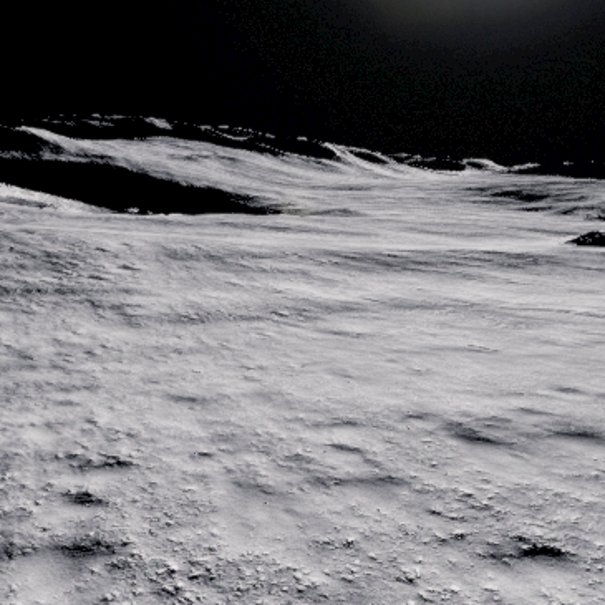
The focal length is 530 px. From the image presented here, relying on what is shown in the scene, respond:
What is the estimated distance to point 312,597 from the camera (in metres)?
5.35

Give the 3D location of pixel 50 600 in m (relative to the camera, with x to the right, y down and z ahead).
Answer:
(-2.56, 3.03, 5.10)

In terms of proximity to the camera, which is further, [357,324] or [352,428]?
[357,324]

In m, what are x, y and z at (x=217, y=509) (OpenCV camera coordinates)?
(-1.13, 2.74, 6.87)

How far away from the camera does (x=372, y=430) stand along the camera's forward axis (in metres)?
9.64

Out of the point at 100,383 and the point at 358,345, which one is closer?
the point at 100,383

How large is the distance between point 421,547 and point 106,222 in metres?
70.9

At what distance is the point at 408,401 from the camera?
11157 millimetres

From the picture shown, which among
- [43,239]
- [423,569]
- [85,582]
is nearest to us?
[85,582]

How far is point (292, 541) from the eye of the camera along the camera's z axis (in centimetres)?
627

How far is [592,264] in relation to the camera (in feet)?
135

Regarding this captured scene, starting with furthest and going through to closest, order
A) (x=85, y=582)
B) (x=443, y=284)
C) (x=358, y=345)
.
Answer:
1. (x=443, y=284)
2. (x=358, y=345)
3. (x=85, y=582)

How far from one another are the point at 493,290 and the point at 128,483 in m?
25.4

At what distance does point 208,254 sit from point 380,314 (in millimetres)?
16599

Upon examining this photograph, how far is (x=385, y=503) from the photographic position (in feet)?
23.6

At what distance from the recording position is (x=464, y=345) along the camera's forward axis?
16.3 metres

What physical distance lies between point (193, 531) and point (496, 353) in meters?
11.2

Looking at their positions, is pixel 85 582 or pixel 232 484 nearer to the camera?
pixel 85 582

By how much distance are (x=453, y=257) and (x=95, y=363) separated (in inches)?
1279

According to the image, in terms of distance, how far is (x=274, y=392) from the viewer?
11602 millimetres

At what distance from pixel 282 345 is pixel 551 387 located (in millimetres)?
7125

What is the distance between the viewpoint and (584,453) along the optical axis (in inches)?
350

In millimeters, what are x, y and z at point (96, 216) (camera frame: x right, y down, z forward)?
(-30899, -12784, 76610)
